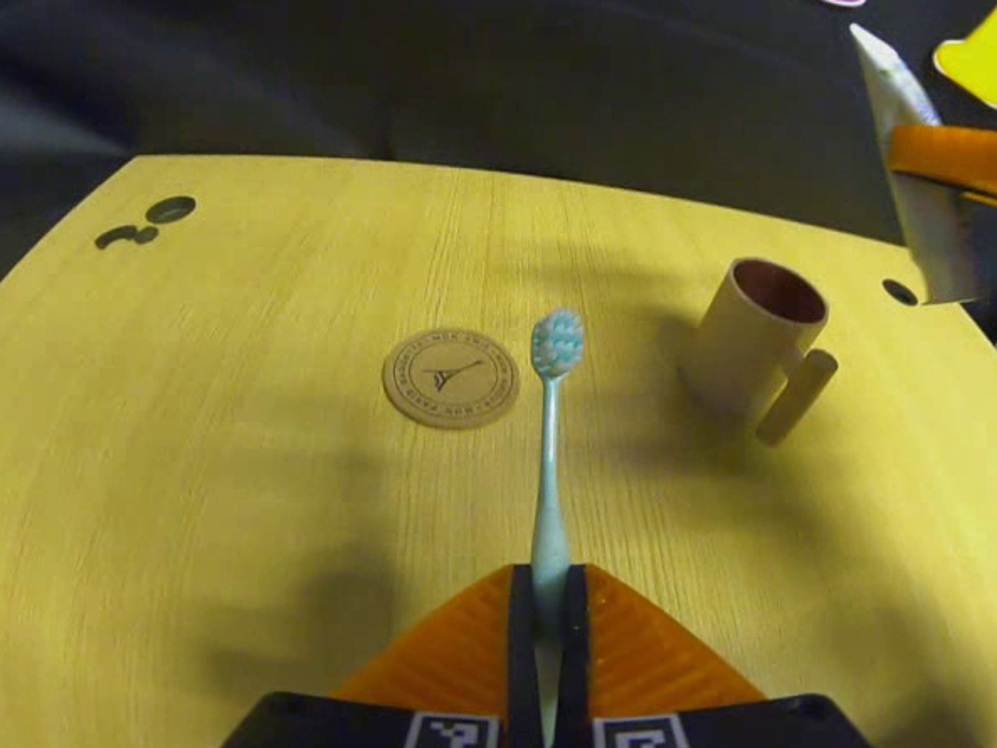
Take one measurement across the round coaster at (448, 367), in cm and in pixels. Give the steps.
True size ≈ 9.0 cm
Edges: (384, 379), (518, 379)
Apparent size = 518 − 384 = 134 px
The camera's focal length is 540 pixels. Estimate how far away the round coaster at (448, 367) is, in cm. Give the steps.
Depth = focal length × true size / apparent size = 540 × 9.0 / 134 = 36.3 cm
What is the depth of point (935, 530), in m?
0.296
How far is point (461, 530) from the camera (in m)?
0.269
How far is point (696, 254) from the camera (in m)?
0.544
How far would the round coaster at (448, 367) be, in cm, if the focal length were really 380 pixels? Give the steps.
Depth = focal length × true size / apparent size = 380 × 9.0 / 134 = 25.5 cm
